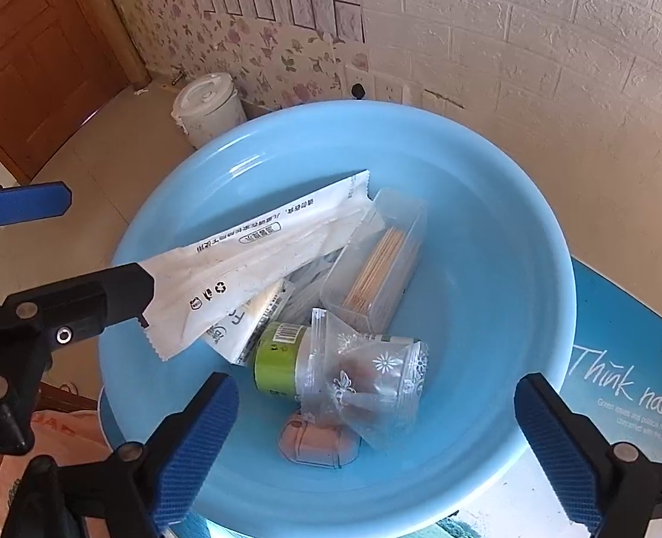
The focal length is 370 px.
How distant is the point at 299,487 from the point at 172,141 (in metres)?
1.479

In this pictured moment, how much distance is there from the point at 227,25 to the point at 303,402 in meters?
1.124

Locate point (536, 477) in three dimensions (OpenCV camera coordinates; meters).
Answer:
(0.126, 0.133, 0.175)

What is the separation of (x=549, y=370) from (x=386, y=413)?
0.077 metres

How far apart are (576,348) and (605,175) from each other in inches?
17.87

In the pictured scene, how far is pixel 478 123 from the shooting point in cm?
61.9

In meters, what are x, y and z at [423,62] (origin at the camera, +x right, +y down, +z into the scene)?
(0.165, -0.394, 0.596)

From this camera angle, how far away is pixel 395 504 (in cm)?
11.8

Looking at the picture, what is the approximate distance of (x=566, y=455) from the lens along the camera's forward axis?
68 mm

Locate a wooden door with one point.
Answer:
(19, 25)

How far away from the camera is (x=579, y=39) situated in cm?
34.7

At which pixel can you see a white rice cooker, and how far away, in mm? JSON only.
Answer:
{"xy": [210, 106], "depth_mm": 1028}

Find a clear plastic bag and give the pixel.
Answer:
(370, 388)

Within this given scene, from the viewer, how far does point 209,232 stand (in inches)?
9.65

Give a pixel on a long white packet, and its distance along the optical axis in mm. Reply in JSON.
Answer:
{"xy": [257, 257], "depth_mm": 203}

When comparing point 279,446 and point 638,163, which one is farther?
point 638,163

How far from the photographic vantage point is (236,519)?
118 millimetres

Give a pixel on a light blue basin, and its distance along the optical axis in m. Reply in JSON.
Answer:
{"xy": [501, 251], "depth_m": 0.192}

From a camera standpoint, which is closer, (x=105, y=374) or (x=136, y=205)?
(x=105, y=374)

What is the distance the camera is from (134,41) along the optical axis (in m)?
1.456

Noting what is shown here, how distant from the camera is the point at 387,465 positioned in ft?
0.522

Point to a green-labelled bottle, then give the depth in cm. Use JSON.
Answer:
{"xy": [278, 358], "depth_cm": 19.8}
